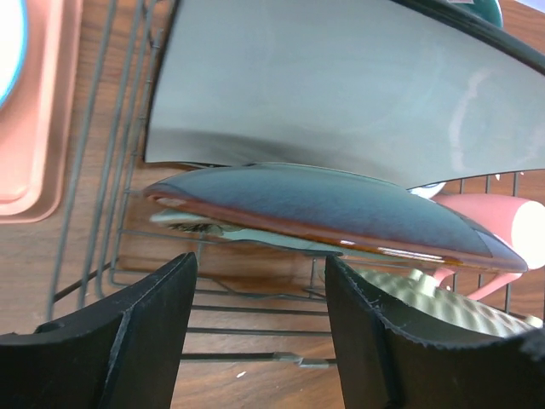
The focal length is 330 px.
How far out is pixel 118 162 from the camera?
268 millimetres

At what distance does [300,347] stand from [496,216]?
21.5 centimetres

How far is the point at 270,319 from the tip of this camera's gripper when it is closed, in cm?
18.7

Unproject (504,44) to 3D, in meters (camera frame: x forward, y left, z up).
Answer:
(0.100, -0.069, 0.050)

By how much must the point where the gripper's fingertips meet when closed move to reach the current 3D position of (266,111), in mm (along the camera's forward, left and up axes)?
(17, -2, 72)

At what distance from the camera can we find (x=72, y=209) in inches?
10.05

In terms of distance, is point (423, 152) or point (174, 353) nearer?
point (174, 353)

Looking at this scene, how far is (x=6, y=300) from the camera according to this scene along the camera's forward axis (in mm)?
236

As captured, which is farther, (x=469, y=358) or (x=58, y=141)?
(x=58, y=141)

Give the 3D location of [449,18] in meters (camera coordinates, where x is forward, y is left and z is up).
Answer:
(0.092, -0.048, 0.053)

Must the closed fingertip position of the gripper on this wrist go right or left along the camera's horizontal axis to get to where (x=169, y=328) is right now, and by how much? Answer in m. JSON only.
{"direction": "left", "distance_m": 0.028}

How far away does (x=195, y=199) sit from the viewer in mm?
116

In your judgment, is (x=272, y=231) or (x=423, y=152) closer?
(x=272, y=231)

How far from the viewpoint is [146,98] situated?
0.28m

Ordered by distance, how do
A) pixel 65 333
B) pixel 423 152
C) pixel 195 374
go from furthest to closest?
pixel 195 374, pixel 423 152, pixel 65 333

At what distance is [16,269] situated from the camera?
23.9 centimetres

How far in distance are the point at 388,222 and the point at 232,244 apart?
0.21 metres

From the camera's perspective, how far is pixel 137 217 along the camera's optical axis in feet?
0.90

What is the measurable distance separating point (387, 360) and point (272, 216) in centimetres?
5.2

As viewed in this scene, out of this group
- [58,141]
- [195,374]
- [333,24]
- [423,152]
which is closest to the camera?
[333,24]

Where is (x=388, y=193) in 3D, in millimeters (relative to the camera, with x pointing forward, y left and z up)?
(131, -44, 5)

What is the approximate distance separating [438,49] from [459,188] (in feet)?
1.21

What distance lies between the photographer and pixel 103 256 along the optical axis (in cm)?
26.2

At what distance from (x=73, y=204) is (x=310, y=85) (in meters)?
0.21

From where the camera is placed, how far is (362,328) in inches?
3.49

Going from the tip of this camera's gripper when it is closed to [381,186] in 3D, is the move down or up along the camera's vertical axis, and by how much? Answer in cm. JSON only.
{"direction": "up", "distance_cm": 3.3}

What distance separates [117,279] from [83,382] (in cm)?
22.8
